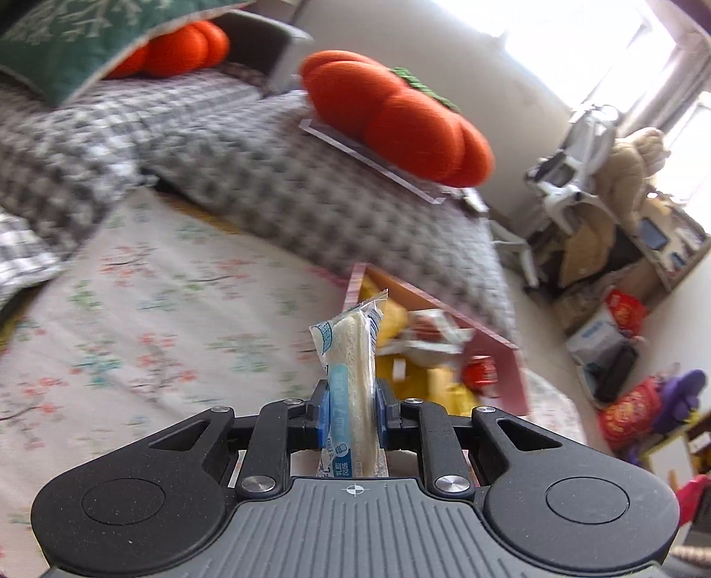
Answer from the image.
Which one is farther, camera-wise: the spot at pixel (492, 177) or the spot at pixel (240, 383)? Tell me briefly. The spot at pixel (492, 177) sits farther back.
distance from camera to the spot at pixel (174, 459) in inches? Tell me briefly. 2.5 in or so.
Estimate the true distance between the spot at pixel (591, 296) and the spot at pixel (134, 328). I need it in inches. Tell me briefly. Around 82.2 in, point to point.
